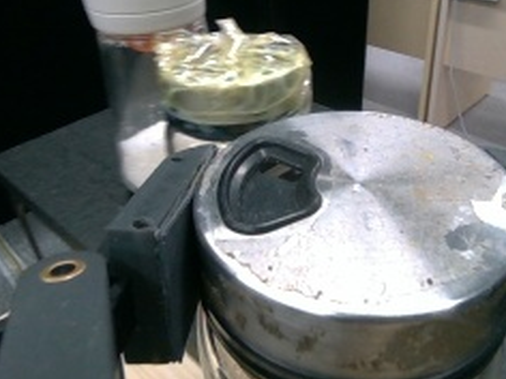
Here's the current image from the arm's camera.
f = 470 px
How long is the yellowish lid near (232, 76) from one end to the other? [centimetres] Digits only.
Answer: 5.2
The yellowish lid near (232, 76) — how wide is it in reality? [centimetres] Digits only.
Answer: 3.2
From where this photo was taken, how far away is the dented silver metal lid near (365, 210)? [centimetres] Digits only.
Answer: 7.7
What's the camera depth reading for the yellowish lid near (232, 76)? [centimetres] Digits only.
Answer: 15.3
